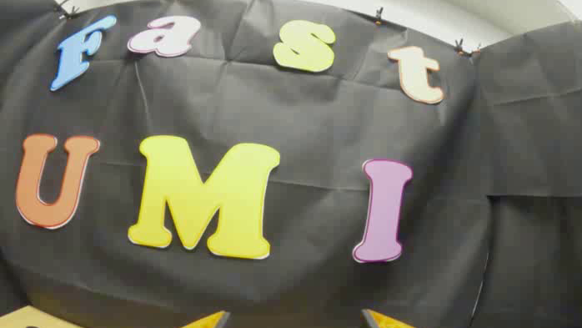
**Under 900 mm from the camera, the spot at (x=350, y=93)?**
Nope

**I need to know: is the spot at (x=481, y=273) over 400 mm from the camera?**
Yep

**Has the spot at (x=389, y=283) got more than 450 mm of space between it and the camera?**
Yep

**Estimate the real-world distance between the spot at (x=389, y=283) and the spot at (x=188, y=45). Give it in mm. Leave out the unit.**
1475

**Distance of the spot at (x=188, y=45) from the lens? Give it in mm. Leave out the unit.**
1149

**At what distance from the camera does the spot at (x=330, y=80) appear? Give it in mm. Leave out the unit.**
1196

